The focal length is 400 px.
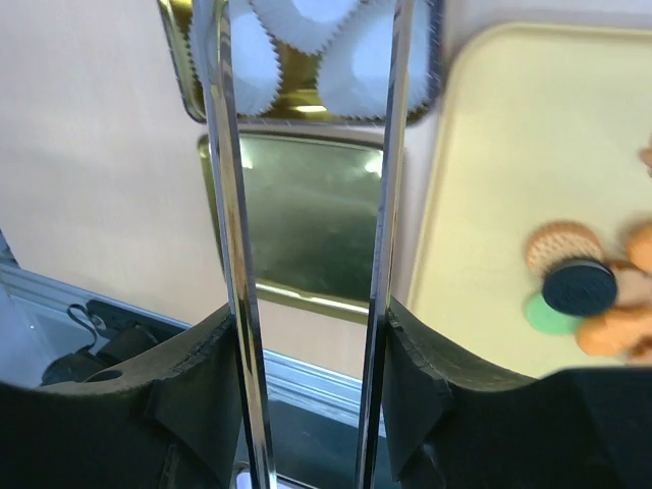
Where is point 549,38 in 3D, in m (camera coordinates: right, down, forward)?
(0.128, -0.120, 0.229)

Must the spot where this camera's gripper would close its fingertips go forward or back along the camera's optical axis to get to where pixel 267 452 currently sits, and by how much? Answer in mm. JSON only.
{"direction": "back", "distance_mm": 25}

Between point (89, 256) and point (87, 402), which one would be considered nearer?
point (87, 402)

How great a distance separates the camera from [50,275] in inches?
22.61

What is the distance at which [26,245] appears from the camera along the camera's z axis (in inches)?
21.72

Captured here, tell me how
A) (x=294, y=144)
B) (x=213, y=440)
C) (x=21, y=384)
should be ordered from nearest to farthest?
(x=213, y=440) → (x=294, y=144) → (x=21, y=384)

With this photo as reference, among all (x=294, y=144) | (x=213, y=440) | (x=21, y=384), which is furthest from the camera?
(x=21, y=384)

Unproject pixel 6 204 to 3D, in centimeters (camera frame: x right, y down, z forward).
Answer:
(-41.7, -5.6, 51.7)

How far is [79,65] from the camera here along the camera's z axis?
0.358m

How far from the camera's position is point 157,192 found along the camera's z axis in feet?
1.342

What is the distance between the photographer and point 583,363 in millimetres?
336

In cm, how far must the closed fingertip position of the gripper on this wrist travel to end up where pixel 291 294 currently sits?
27.0

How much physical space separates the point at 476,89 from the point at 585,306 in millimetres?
169

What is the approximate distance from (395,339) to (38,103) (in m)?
0.464

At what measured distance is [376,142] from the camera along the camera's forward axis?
30.0 centimetres

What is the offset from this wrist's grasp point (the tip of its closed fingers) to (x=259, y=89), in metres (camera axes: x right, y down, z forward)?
(-0.042, -0.128, 0.127)

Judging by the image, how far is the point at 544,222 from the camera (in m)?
0.286

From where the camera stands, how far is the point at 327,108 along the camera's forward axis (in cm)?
26.5

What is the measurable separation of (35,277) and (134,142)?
35.9 cm

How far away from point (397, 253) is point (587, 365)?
18.8 centimetres

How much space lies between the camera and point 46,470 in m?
0.043

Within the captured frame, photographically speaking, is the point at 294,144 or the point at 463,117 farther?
the point at 294,144

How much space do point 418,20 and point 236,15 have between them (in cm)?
12.0

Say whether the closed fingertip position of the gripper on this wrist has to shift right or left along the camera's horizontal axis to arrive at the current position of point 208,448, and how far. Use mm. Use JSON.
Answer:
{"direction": "left", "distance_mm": 21}

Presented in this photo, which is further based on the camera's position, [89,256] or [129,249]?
[89,256]

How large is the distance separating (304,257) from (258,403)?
26.8cm

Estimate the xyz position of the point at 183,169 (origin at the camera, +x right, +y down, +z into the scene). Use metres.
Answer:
(-0.137, -0.074, 0.381)
